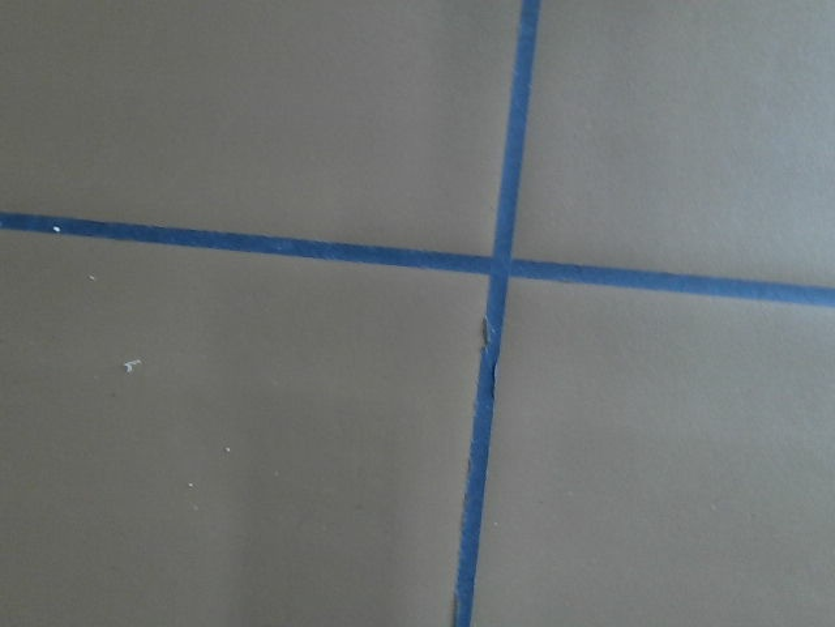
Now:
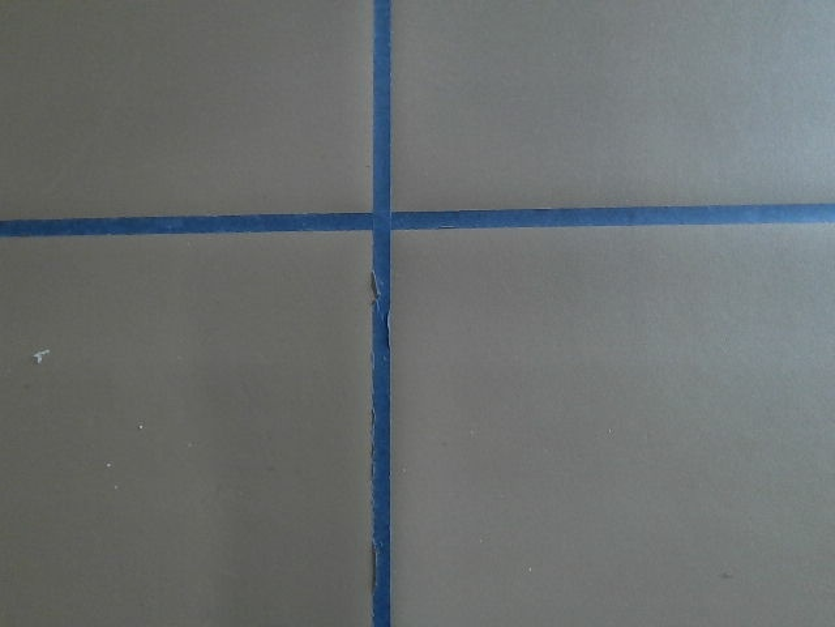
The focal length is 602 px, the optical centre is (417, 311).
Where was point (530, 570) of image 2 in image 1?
out of view
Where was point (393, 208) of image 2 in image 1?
[514, 255]
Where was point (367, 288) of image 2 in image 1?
[478, 333]
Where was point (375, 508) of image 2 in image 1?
[462, 560]
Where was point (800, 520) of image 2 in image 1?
out of view
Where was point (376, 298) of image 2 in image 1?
[486, 345]
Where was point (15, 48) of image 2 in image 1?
[133, 42]
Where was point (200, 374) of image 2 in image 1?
[295, 402]
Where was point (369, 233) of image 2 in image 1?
[486, 277]
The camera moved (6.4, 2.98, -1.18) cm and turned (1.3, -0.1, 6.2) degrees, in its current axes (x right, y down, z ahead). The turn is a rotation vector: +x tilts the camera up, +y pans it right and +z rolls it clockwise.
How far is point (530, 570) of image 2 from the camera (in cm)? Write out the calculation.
Match in image 1: out of view, so can't triangulate
Depth by eye ≈ 33.5 cm
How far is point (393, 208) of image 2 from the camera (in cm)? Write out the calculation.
Match in image 1: (514, 255)
Lens distortion: small
Corrected for the turn = (514, 255) rotated by (-1.3, 0.1, -6.2) degrees = (509, 259)
Shift in x = 509 - 393 = 116 px
Pixels from centre = 509 - 417 = 92 px
Depth = (focal length * move right - pixels from centre * move ahead) / shift = (602 * 6.4 - 92 * (-1.18)) / 116 = (3852.8 - (-108.56)) / 116 = 3961.36 / 116 = 34.1 cm
